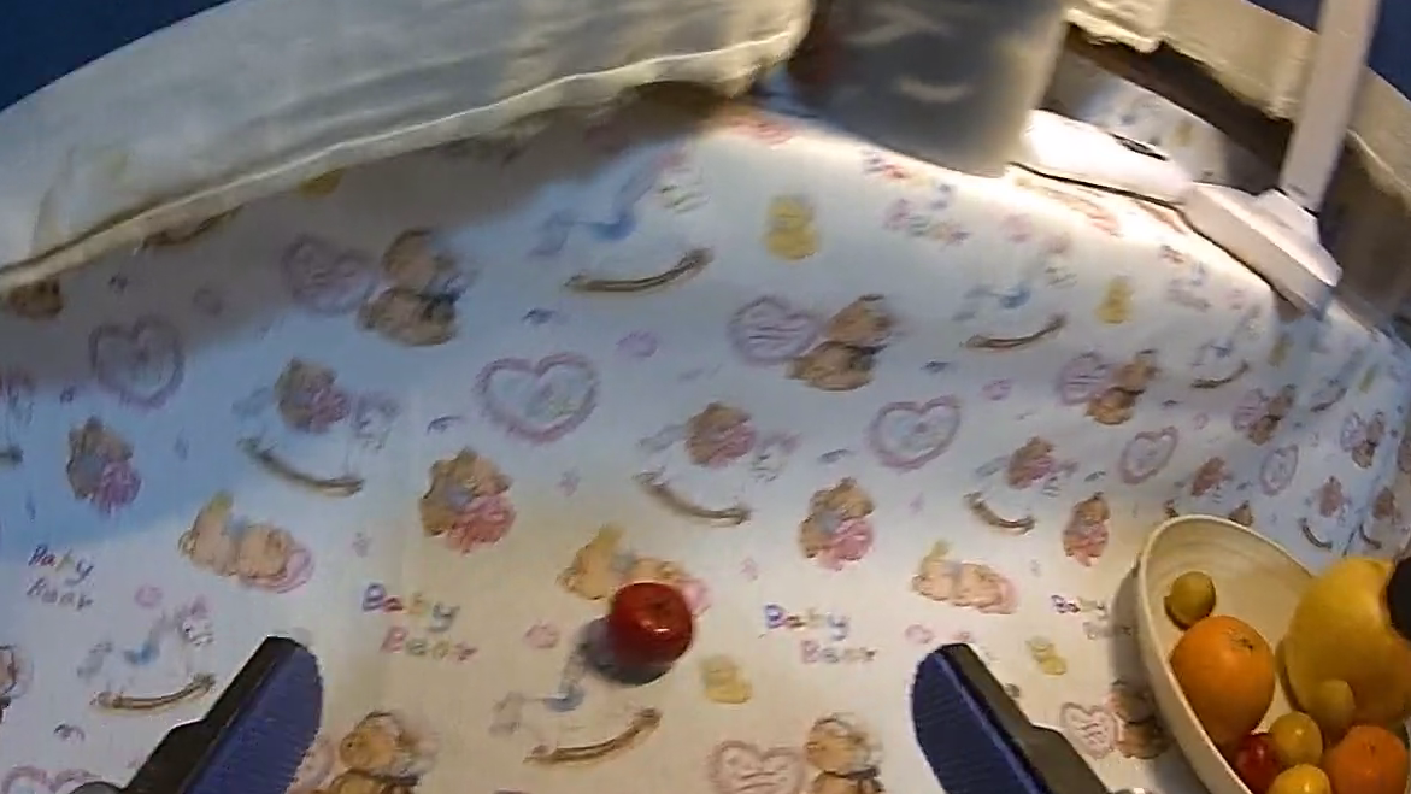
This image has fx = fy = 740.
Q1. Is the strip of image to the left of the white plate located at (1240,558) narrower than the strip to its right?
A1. no

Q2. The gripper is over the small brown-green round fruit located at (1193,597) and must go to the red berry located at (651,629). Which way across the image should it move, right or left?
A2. left

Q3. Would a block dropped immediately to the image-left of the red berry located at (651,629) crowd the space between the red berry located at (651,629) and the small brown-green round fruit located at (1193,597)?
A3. no

